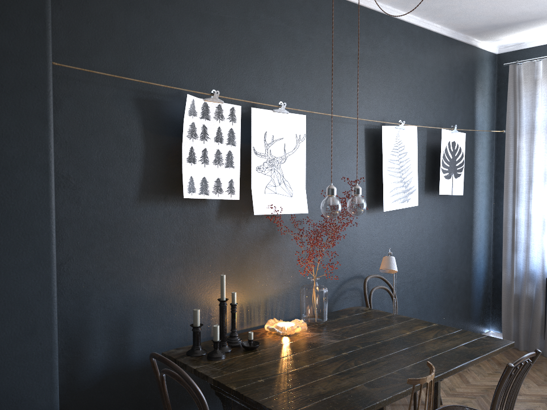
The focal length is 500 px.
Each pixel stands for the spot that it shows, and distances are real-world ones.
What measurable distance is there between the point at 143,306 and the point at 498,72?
432 centimetres

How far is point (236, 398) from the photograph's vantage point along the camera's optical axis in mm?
2432

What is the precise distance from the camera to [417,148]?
4.31 m

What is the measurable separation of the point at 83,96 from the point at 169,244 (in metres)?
0.89

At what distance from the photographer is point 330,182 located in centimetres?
362

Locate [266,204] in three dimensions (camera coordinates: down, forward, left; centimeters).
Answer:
(0, 309, 5)

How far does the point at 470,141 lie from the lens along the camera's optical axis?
4.88 m

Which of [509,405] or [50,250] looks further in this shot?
[509,405]

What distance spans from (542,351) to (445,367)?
2.96 meters

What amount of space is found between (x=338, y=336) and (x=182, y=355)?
0.91 meters

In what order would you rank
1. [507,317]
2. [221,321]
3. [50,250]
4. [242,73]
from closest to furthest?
[50,250]
[221,321]
[242,73]
[507,317]

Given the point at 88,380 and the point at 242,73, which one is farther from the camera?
the point at 242,73

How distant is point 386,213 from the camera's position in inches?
160

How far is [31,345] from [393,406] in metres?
2.59

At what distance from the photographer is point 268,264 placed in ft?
10.7

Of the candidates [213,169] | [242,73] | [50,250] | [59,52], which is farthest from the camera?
[242,73]

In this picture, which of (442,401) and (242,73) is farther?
(442,401)

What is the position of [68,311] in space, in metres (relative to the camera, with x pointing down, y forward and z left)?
(0.52, 2.44, 1.00)

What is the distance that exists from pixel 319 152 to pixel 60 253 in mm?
1861

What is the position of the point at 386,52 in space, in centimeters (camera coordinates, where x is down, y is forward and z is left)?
(-120, 400, -90)

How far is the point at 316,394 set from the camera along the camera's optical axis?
2.09 meters

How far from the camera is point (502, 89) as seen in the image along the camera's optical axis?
5130mm

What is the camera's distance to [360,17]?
3.78 metres
